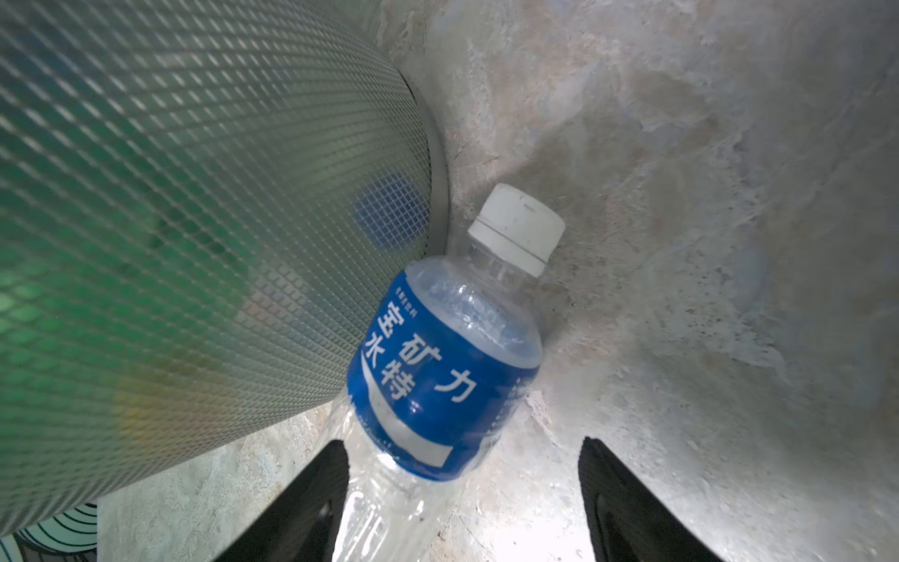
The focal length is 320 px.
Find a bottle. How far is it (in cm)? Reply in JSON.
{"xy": [445, 364], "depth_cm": 9.3}
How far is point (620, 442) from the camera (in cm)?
12.2
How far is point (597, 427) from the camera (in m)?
0.126
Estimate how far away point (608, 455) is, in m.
0.085
